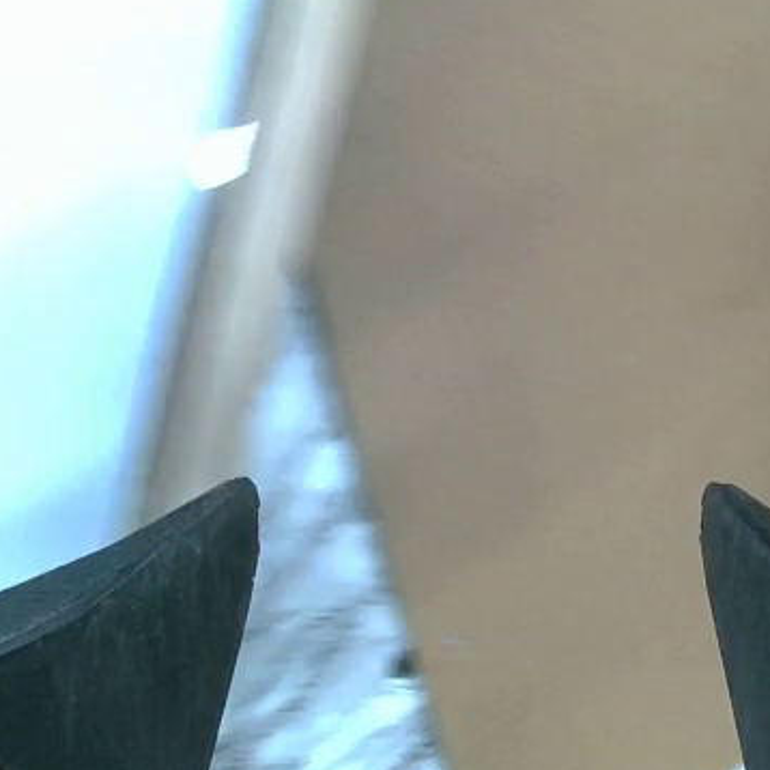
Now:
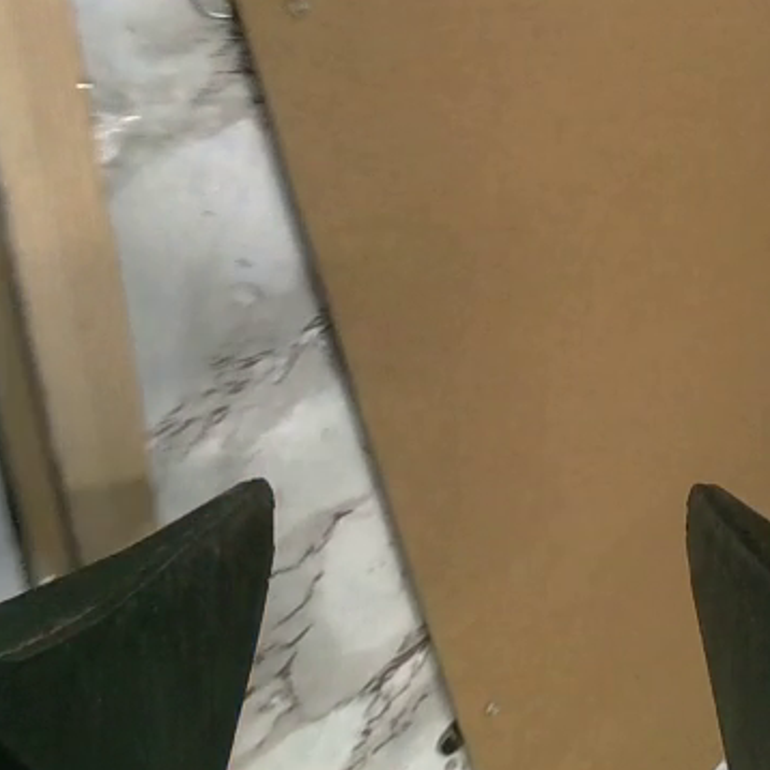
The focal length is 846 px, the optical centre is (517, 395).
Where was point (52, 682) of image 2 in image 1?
on the gripper
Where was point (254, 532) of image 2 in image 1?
on the gripper
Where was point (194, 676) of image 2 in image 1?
on the gripper
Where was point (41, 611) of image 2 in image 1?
on the gripper
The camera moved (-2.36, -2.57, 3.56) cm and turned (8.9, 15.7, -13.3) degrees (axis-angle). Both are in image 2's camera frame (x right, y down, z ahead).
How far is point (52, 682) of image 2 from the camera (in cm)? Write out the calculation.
Same point in image 1: it moves with the camera, so can't triangulate
Depth ≈ 7.8 cm
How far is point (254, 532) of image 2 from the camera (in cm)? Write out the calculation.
Same point in image 1: it moves with the camera, so can't triangulate
Depth ≈ 13.8 cm
